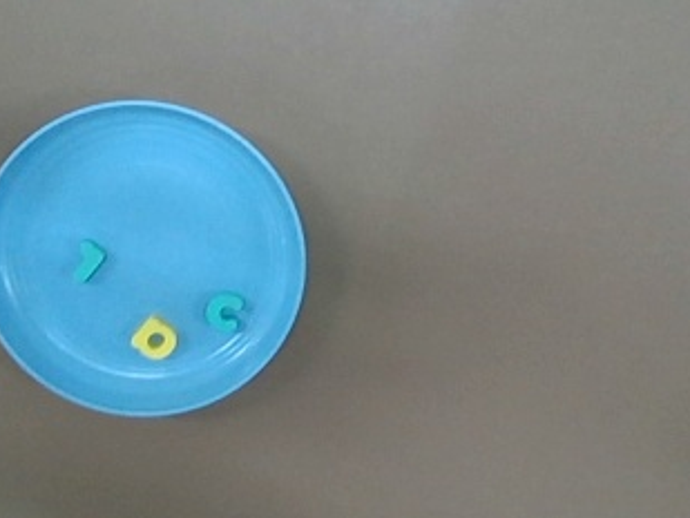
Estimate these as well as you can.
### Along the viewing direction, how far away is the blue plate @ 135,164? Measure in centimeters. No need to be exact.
Roughly 52cm.

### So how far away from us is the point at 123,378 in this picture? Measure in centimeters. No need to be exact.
Looks like 55cm.

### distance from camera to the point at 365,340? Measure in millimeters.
The depth is 573mm.

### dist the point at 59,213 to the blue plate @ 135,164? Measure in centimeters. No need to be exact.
6cm

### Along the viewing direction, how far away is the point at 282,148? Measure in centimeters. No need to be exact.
I'd estimate 53cm.

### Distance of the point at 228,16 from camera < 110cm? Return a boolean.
true

